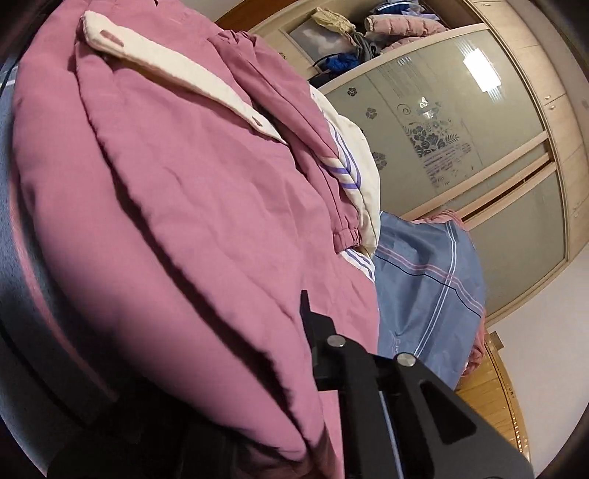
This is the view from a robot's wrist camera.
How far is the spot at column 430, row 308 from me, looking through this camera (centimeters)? Somewhere near 54.0 centimeters.
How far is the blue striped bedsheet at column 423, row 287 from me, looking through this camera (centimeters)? Somewhere near 56.6 centimeters.
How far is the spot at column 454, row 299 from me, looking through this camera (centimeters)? Somewhere near 53.6 centimeters.
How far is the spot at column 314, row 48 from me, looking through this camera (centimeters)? Somewhere near 93.3 centimeters.
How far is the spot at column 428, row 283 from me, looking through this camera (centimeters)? Somewhere near 56.6 centimeters.
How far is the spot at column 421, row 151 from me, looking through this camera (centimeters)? Somewhere near 93.1 centimeters.
